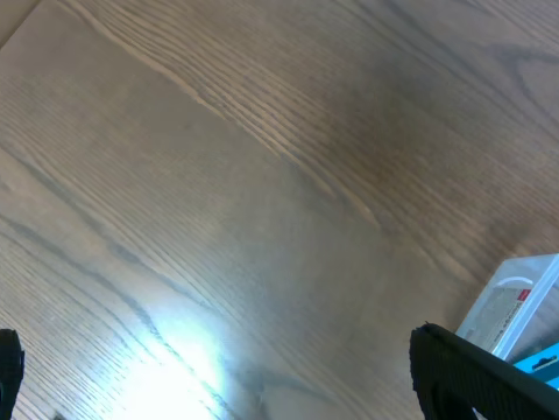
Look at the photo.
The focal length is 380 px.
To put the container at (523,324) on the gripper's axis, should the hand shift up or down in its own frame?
Down.
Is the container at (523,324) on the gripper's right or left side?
Right.
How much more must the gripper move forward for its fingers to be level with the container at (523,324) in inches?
6.3 inches.
